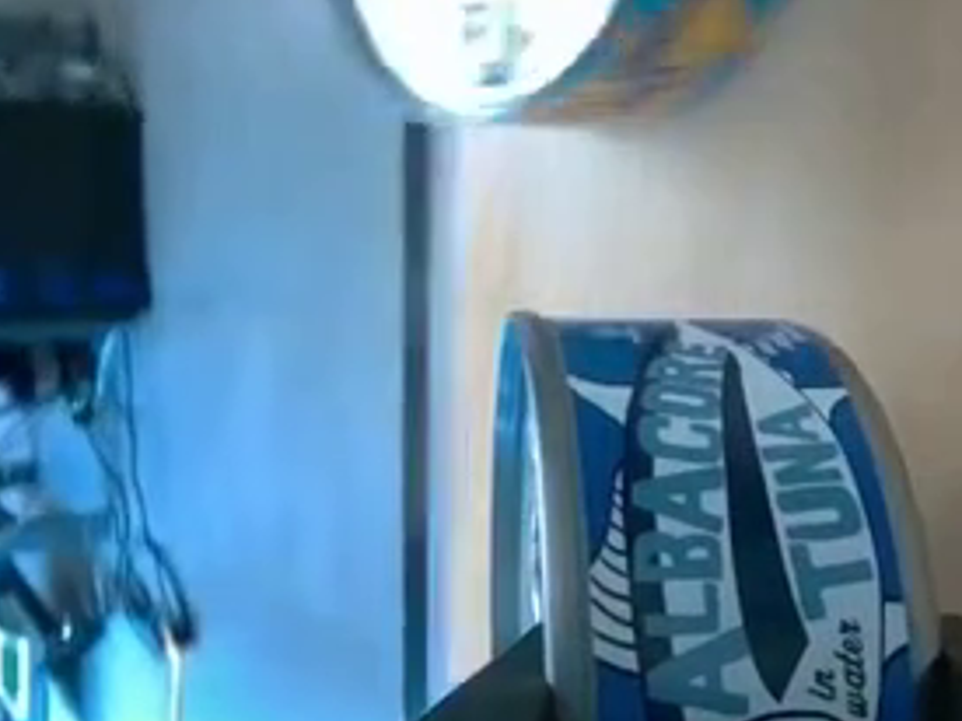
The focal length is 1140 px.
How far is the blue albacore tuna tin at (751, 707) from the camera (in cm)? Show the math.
Physical size ~ 2.9 cm
Opposite edges: (561, 707), (921, 707)
Size in pixels = 921 - 561 = 360 px
Depth = focal length * physical size / size in pixels = 1140 * 2.9 / 360 = 9.2 cm
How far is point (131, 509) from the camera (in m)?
2.638
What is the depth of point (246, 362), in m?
2.137
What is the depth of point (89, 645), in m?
2.951
